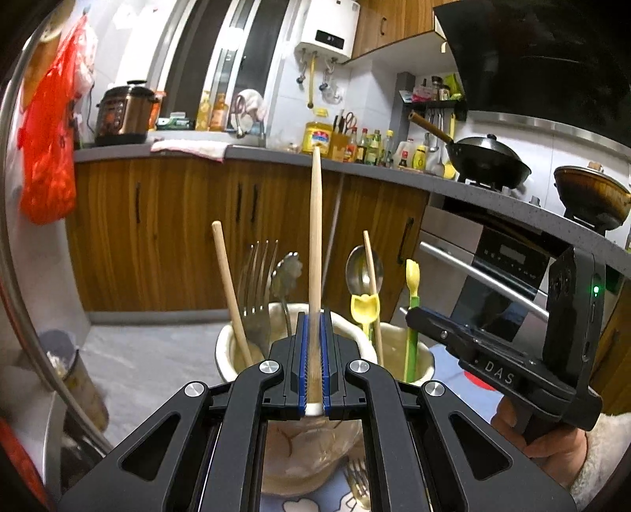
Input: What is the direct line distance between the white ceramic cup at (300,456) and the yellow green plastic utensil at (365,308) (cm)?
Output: 13.1 cm
